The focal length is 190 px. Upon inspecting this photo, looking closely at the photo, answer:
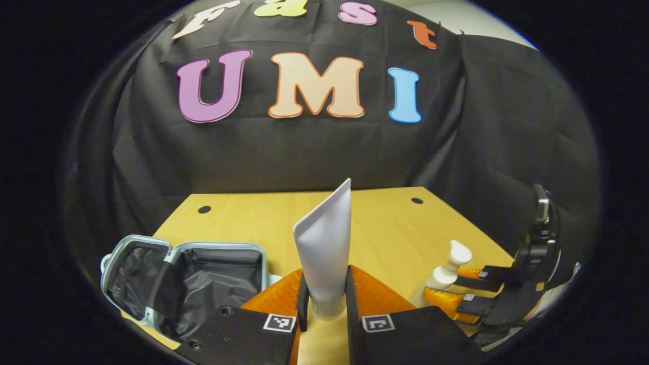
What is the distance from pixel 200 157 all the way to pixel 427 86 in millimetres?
1024

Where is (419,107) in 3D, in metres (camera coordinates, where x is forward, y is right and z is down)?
(0.662, 0.413, -0.383)

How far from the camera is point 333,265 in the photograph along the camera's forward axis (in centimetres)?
9.4

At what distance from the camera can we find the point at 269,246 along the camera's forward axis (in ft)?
1.42

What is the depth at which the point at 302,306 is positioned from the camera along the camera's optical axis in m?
0.08

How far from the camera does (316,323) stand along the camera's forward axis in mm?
230

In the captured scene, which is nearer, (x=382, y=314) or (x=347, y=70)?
(x=382, y=314)

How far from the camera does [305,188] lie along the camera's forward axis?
0.75 m

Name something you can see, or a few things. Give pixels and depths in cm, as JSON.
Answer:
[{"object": "white tube", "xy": [325, 250], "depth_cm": 8.9}]

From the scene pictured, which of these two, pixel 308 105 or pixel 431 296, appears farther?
pixel 308 105

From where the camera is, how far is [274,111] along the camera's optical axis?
0.58m

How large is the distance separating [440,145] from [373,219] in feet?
1.90

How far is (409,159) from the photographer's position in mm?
770

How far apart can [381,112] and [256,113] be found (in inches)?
18.61

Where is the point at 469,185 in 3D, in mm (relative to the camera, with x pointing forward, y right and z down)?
(686, 708, 8)

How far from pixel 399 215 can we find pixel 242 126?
2.157 feet

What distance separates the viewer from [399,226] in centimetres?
52.1

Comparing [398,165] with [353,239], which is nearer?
[353,239]
